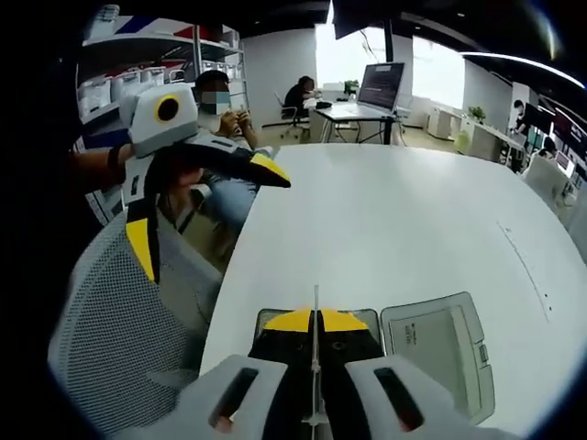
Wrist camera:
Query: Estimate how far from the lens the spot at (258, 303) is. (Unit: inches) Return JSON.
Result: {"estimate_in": 8.9}
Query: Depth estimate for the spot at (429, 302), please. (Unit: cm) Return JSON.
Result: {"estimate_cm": 16.7}
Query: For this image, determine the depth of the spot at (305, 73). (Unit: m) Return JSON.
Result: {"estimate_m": 3.132}
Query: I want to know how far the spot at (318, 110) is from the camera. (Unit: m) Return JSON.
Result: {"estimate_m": 0.773}
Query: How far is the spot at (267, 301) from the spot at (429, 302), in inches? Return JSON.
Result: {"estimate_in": 7.6}
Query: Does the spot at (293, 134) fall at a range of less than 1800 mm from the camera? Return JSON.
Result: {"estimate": false}
